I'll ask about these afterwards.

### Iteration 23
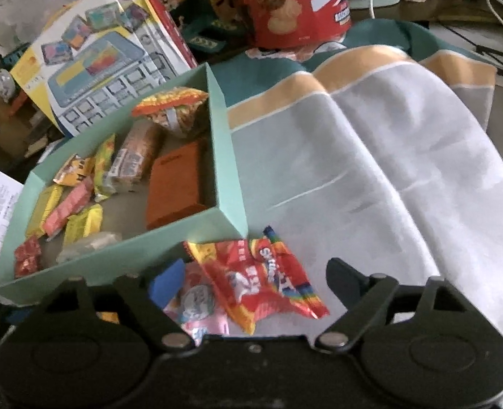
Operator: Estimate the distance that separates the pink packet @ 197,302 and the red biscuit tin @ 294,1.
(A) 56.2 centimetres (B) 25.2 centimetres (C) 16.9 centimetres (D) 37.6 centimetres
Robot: D
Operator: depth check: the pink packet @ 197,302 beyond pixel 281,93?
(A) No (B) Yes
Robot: A
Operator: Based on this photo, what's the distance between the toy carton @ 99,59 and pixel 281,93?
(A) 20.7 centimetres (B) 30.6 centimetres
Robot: B
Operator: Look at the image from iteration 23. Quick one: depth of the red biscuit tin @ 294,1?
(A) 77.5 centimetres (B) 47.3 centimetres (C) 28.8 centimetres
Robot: C

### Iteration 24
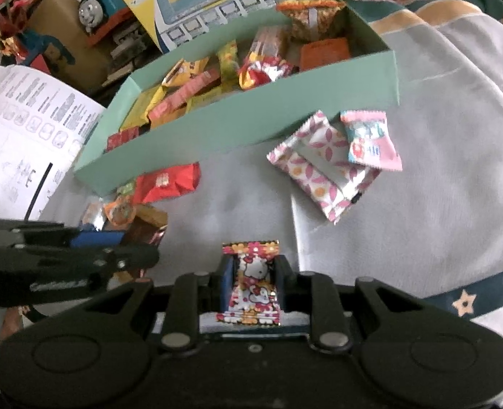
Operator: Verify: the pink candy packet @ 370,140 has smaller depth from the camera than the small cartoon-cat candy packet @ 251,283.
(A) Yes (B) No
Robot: B
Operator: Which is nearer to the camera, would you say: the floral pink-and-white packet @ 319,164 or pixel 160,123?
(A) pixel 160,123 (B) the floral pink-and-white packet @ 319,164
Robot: B
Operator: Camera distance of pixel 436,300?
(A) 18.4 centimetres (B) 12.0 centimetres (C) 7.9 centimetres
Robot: B
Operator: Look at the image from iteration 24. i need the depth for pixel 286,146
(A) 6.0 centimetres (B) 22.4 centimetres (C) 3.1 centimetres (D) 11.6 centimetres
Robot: B
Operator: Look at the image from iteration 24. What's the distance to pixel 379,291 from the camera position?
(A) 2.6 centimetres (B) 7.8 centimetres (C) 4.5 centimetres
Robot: B

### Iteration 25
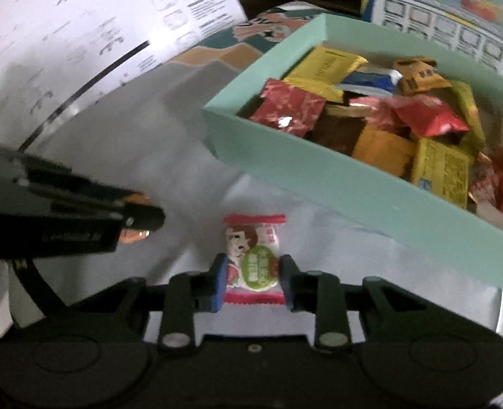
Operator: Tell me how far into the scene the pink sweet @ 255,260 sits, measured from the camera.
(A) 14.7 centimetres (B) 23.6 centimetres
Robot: A
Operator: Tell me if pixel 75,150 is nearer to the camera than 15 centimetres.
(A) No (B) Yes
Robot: A
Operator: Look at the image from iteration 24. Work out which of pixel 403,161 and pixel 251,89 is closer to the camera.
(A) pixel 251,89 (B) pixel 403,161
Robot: B
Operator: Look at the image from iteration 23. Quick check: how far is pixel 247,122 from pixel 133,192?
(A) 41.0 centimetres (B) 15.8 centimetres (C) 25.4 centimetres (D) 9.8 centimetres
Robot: B

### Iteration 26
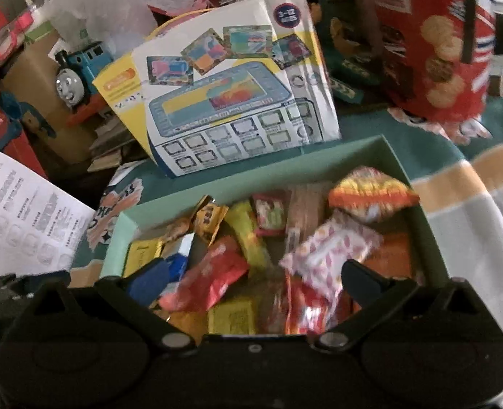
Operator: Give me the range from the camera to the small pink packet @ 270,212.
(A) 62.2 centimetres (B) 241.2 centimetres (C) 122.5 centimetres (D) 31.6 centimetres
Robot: D
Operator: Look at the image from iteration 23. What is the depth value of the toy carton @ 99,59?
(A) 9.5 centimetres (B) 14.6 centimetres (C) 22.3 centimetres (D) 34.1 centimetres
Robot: D
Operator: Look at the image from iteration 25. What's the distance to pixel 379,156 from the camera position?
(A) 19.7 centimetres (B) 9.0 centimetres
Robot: A
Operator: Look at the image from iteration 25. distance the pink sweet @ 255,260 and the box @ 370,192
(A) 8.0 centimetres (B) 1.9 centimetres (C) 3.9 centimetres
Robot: A
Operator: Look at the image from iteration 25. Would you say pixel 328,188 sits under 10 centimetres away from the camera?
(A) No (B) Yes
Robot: A
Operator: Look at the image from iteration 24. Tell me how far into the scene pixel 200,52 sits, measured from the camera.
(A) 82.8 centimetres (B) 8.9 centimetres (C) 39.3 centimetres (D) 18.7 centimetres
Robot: C
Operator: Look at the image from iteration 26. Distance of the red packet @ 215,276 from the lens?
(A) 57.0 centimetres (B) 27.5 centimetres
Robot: B
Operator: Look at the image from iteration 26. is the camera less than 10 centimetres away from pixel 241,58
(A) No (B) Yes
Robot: A
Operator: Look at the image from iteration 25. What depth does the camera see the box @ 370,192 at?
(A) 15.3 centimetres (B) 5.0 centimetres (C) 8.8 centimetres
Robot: A
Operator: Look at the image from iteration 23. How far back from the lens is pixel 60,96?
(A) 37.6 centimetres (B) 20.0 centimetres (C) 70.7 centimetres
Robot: A
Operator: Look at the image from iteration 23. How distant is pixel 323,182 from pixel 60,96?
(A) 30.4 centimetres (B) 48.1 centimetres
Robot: B
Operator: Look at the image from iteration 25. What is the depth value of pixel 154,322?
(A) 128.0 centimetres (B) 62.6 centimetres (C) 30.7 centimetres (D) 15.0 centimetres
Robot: D
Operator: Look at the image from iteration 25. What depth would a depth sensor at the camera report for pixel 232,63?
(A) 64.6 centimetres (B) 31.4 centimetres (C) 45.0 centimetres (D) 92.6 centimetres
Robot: B
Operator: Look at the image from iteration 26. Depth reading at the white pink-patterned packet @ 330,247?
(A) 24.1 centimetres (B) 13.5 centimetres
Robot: A
